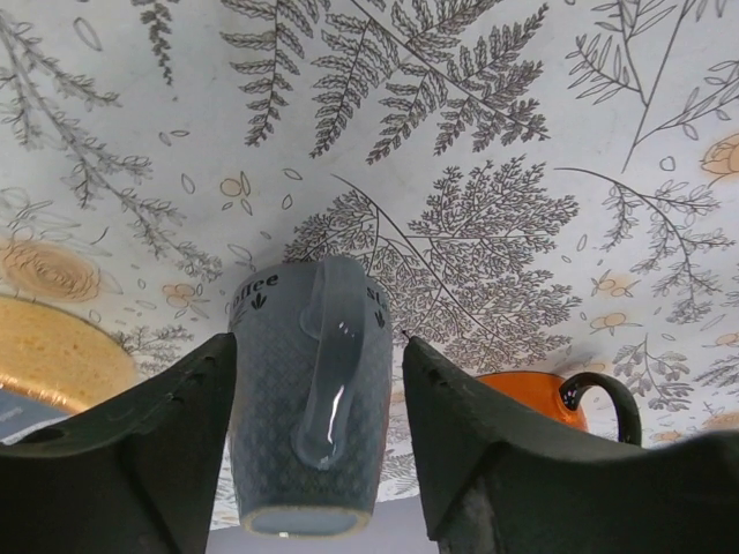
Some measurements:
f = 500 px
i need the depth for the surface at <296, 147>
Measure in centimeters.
15.2 cm.
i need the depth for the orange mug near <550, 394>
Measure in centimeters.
26.8 cm.
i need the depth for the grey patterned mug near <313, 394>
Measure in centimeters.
14.7 cm.
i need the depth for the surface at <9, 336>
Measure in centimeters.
18.9 cm.
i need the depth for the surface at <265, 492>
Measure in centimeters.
14.9 cm.
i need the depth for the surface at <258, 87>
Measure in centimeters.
13.5 cm.
